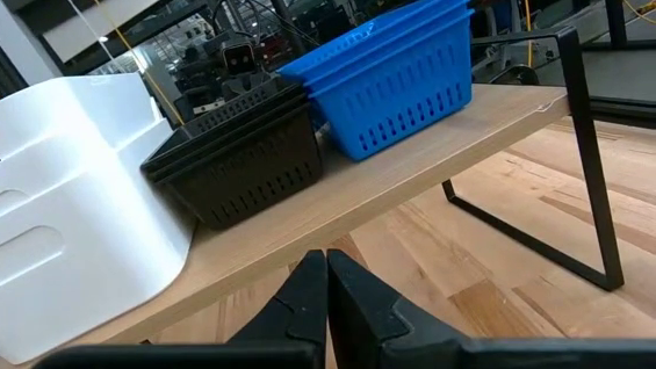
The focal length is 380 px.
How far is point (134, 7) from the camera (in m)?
3.734
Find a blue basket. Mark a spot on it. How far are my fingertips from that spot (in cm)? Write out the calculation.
Where the fingertips would meet: pixel (327, 264), depth: about 10.9 cm
Blue basket: pixel (406, 88), depth: about 24.2 cm
Forward = object depth - fingertip depth = 24.2 - 10.9 = 13.3 cm
Right of the fingertips: about 6.4 cm
Down from the fingertips: about -9.0 cm
Total distance = sqrt(forward^2 + right^2 + down^2) = sqrt(13.3^2 + 6.4^2 + (-9.0)^2) = 17.3 cm
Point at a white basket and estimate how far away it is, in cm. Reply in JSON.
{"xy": [50, 239], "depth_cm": 20.1}
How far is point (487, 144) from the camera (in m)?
0.209
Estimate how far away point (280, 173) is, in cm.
25.9
